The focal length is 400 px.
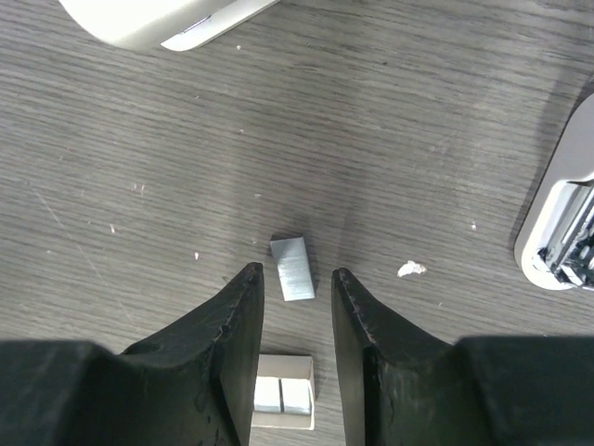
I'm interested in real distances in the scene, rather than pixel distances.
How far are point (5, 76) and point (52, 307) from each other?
97mm

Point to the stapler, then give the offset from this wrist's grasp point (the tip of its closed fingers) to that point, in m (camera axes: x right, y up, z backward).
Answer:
[587, 209], offset (0.086, 0.024, 0.033)

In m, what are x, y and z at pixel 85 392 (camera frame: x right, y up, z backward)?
(-0.018, -0.014, -0.034)

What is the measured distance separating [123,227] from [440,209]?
0.119 meters

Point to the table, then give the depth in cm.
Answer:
[101, 167], 14.8 cm

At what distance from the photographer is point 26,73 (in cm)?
13.7

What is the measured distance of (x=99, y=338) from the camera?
0.184 m

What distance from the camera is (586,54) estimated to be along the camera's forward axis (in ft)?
0.374

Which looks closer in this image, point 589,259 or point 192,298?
point 589,259

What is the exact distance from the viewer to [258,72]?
0.128m

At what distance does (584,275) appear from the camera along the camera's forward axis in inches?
4.85

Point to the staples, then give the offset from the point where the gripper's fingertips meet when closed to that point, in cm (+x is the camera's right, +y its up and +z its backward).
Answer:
(293, 268), offset (-0.1, 0.3, -0.2)

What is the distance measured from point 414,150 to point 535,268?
0.191 ft

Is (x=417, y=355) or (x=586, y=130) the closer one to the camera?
(x=417, y=355)

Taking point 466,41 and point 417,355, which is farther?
point 466,41

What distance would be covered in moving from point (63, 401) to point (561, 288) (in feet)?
0.499

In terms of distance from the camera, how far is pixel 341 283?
12.1 centimetres

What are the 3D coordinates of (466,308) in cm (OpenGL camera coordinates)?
(6.6, -3.3, -15.4)

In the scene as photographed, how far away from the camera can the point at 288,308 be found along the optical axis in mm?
164

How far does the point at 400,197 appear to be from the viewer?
13.9 centimetres
